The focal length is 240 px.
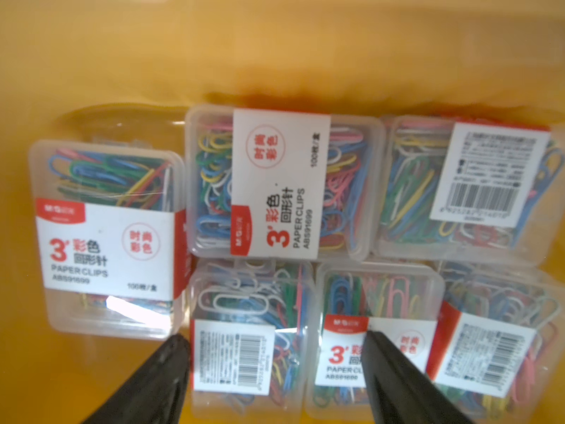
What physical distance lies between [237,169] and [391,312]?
7.9 cm

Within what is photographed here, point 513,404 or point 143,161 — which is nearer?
point 143,161

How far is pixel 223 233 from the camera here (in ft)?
0.282

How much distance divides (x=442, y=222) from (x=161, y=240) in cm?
10.4

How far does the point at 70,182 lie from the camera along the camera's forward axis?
80 millimetres

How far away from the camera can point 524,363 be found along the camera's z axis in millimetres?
102

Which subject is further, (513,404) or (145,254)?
(513,404)

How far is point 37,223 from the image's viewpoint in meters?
0.079

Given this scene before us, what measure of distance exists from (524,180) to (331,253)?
0.071 m

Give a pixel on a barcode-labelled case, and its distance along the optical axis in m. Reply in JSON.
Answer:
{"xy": [231, 360], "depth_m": 0.094}

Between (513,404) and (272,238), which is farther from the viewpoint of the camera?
(513,404)

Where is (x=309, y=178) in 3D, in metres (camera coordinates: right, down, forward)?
(0.009, -0.011, 0.082)

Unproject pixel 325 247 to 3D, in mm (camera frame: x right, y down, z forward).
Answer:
(16, 12, 89)

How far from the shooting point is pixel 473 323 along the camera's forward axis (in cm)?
9.7

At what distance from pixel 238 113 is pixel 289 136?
0.059ft

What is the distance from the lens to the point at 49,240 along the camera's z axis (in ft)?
0.262

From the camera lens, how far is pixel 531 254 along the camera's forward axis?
9.6 cm

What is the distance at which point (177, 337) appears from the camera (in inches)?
3.50
